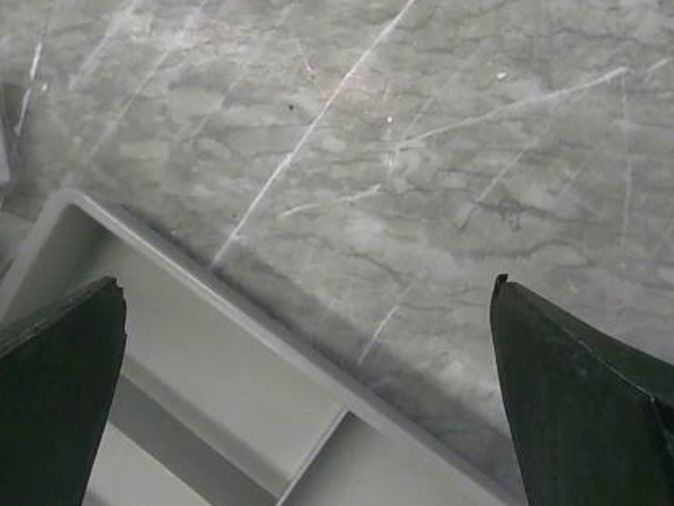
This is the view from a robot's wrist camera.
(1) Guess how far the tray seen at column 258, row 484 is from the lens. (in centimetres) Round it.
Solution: 28 centimeters
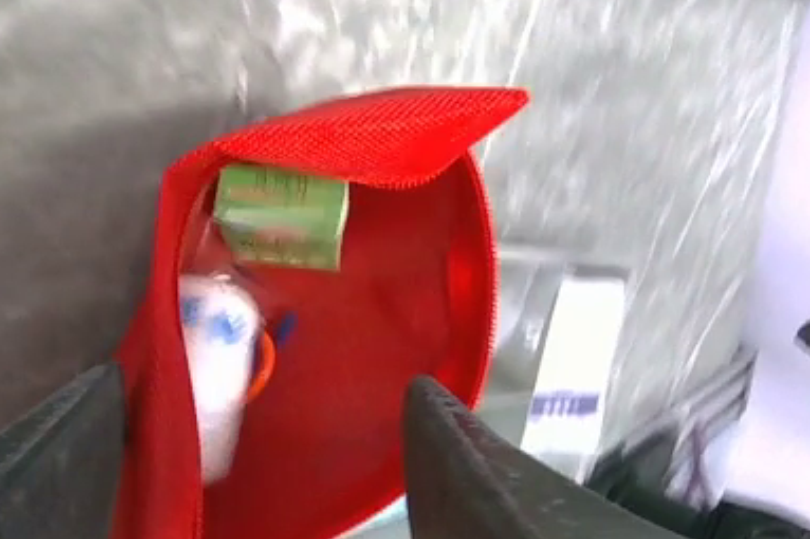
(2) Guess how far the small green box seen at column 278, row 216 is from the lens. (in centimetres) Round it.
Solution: 22 centimeters
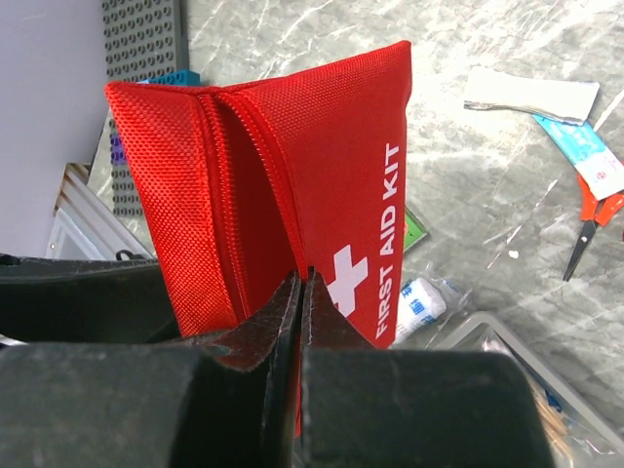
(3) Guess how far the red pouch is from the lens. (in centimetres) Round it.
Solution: 12 centimeters
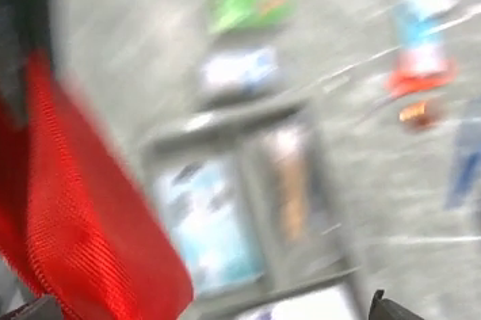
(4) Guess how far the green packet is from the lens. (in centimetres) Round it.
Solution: 44 centimeters
